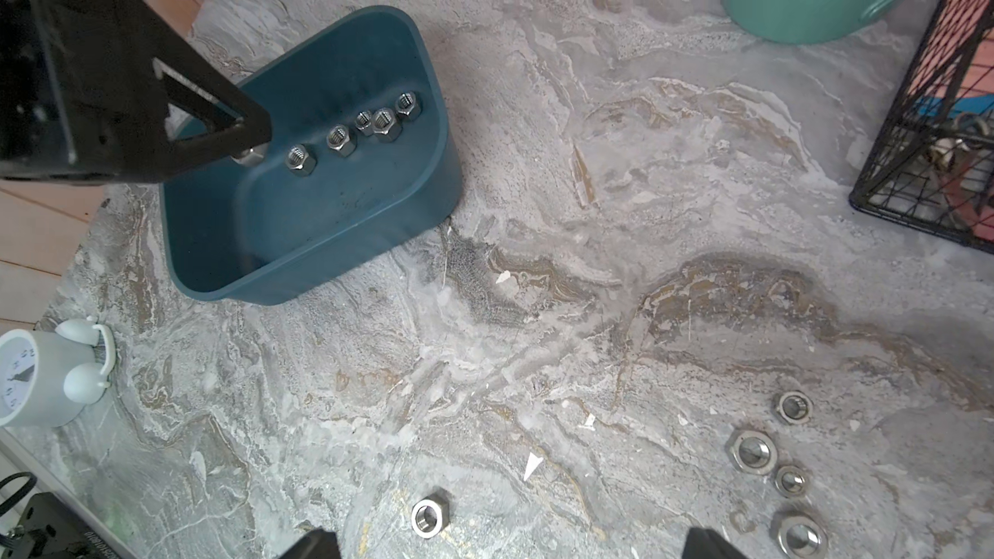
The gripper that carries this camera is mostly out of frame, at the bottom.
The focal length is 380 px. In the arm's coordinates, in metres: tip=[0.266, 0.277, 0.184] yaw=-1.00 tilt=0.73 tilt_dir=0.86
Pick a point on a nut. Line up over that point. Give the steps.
Nut: at (387, 128)
Where the gripper would land: (579, 472)
Error right in the picture ≈ -0.157 m
Error up in the picture ≈ 0.268 m
Picture right, in the arm's axes = (cos(yaw), sin(yaw)) = (cos(-1.00), sin(-1.00)) = (0.540, -0.841)
Picture up, in the arm's axes = (-sin(yaw), cos(yaw)) = (0.841, 0.540)
Move = error right * picture right + error up * picture up = -0.157 * (0.540, -0.841) + 0.268 * (0.841, 0.540) = (0.141, 0.277) m
Goal = tip + move = (0.266, 0.277) + (0.141, 0.277) = (0.407, 0.554) m
Length of the move = sqrt(0.141^2 + 0.277^2) = 0.311 m
Lined up already (within 0.02 m)? 0.311 >= 0.02, so no
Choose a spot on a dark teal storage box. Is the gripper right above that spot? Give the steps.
Dark teal storage box: at (267, 231)
Where the gripper would land: (579, 472)
Error right in the picture ≈ -0.287 m
Error up in the picture ≈ 0.196 m
Picture right, in the arm's axes = (cos(yaw), sin(yaw)) = (cos(-1.00), sin(-1.00)) = (0.540, -0.841)
Picture up, in the arm's axes = (-sin(yaw), cos(yaw)) = (0.841, 0.540)
Move = error right * picture right + error up * picture up = -0.287 * (0.540, -0.841) + 0.196 * (0.841, 0.540) = (0.010, 0.347) m
Goal = tip + move = (0.266, 0.277) + (0.010, 0.347) = (0.276, 0.624) m
Length of the move = sqrt(0.010^2 + 0.347^2) = 0.347 m
Lined up (within 0.02 m)? 0.347 >= 0.02, so no
